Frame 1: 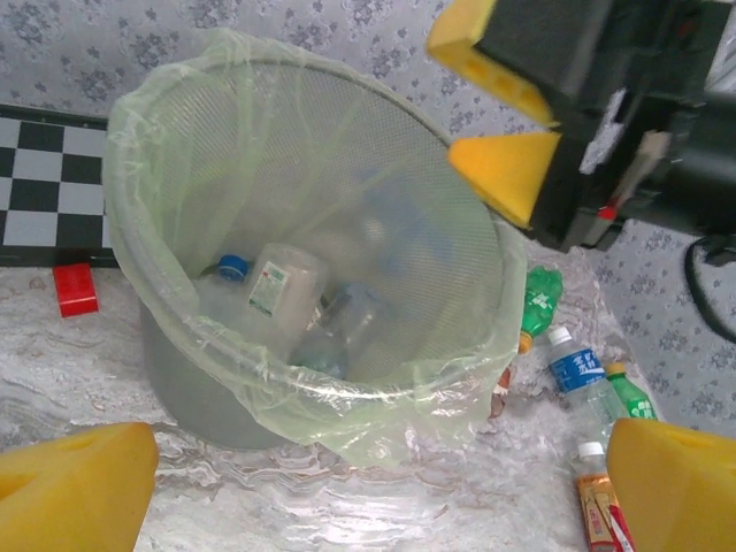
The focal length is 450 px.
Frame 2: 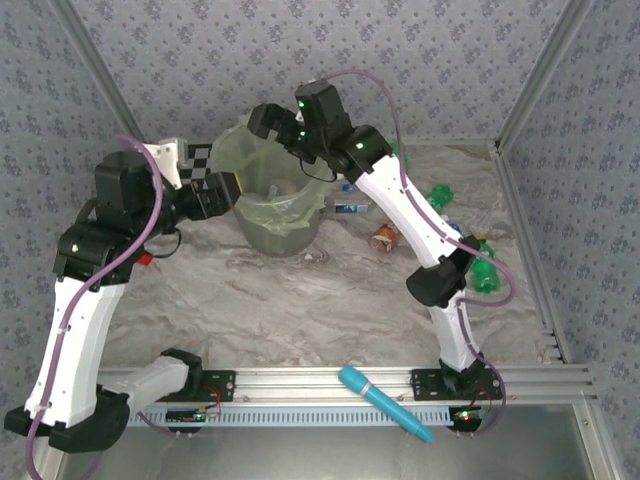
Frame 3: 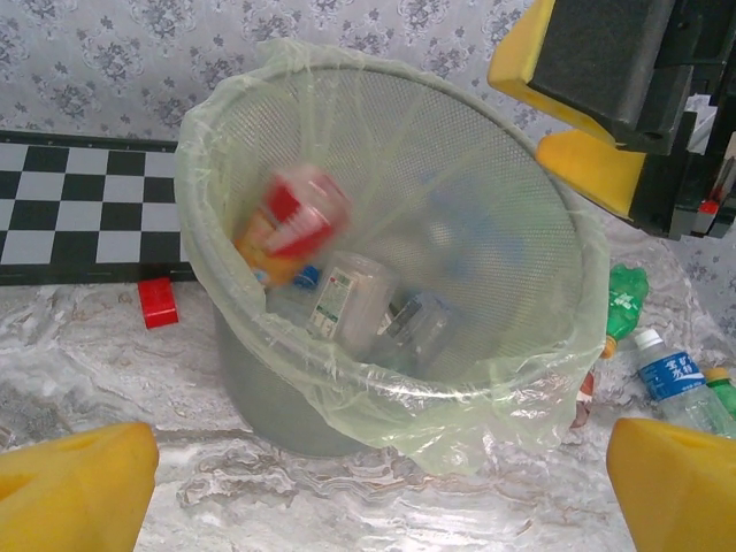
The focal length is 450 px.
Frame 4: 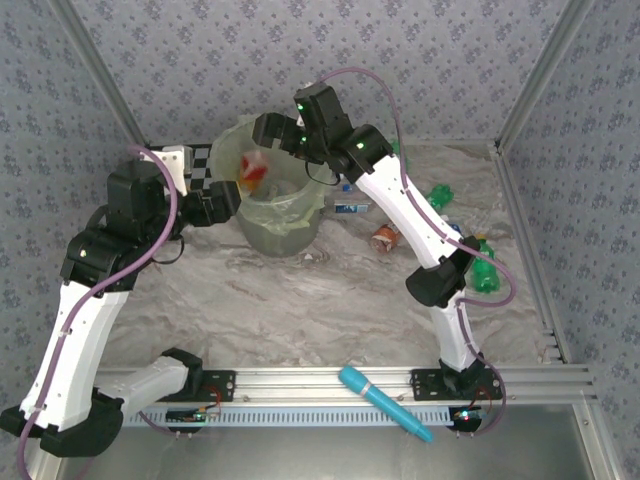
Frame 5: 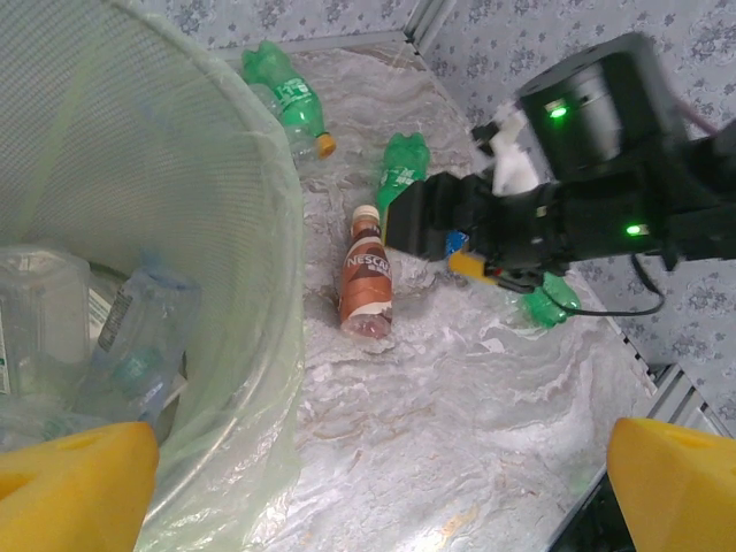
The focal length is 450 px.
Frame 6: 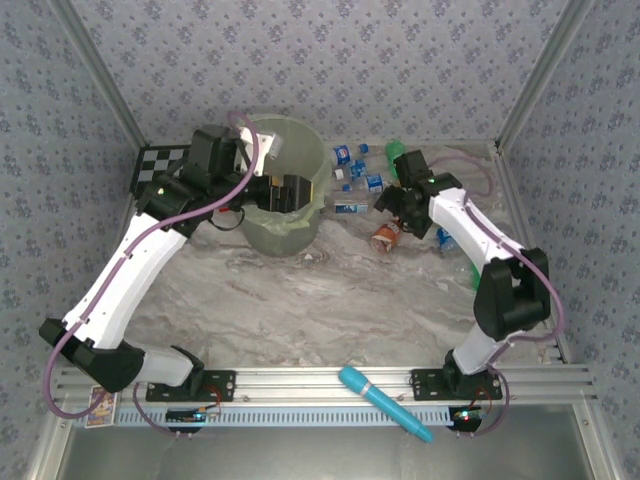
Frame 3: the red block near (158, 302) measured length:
5.1cm.
